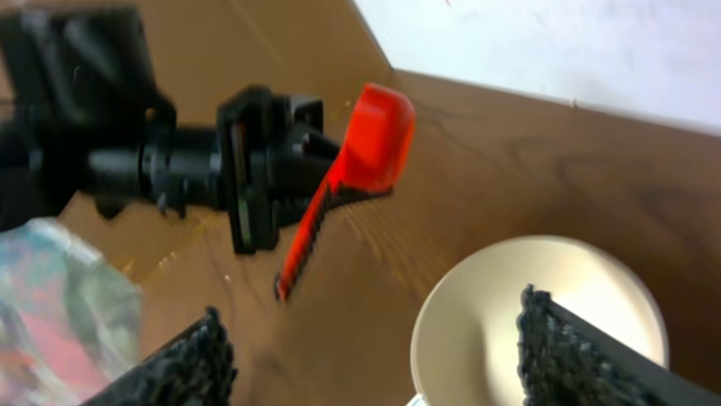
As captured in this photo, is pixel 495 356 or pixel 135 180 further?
pixel 495 356

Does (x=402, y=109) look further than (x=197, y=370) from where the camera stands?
Yes

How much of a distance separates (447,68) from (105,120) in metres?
0.676

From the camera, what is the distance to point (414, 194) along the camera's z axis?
628mm

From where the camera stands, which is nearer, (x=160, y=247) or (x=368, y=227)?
(x=368, y=227)

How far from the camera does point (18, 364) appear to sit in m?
0.978

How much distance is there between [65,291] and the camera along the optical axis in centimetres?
96.3

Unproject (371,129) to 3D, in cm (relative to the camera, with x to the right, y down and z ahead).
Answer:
(0.6, -4.0, 21.7)

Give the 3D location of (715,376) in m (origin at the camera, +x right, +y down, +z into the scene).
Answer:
(0.258, 0.126, 0.293)

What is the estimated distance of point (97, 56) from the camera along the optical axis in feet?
0.698

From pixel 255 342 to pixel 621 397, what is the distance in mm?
592

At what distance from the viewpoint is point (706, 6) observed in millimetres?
343

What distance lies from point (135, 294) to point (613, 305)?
41.31 inches

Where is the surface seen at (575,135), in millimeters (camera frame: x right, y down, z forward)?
(283, -89, 527)

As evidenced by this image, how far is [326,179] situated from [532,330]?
0.168 meters

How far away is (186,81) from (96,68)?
2.295 ft

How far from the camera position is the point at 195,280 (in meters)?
0.828

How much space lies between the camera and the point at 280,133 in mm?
260

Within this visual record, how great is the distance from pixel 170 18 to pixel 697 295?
920 mm

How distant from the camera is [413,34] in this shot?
0.800 meters

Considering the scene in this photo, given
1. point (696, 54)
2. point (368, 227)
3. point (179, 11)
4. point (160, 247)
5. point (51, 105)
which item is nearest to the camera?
point (51, 105)

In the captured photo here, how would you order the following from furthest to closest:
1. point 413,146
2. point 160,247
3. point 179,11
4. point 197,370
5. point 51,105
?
point 160,247 > point 179,11 > point 413,146 > point 51,105 > point 197,370

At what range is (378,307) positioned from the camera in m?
0.512
